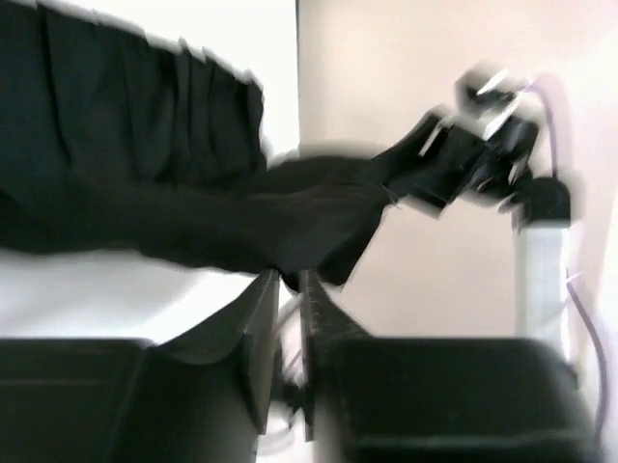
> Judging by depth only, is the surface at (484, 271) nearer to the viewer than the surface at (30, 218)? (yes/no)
No
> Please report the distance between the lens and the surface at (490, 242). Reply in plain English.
The camera sees the surface at (490, 242) at a depth of 74.1 cm.
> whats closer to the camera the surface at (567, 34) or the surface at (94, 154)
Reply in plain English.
Of the two, the surface at (567, 34) and the surface at (94, 154), the one nearest the camera is the surface at (94, 154).
